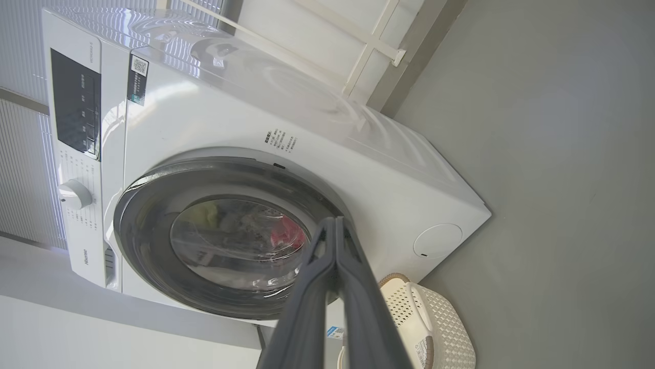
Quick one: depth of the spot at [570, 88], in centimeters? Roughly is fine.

Its depth is about 44 centimeters.

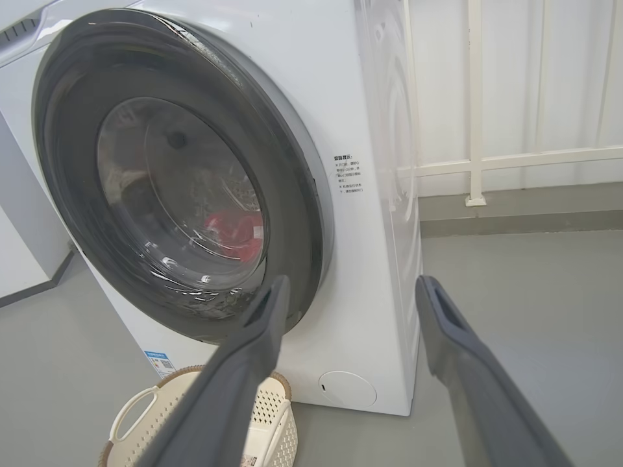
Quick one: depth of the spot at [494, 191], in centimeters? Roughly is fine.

Its depth is about 110 centimeters.

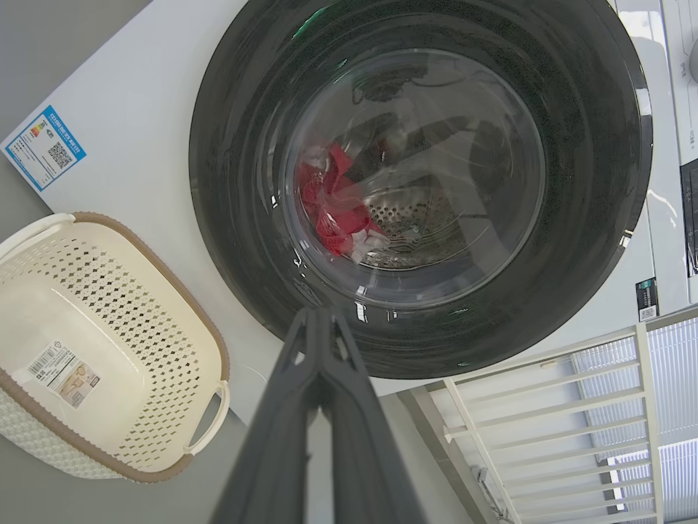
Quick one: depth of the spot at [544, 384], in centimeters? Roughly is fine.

Its depth is about 134 centimeters.

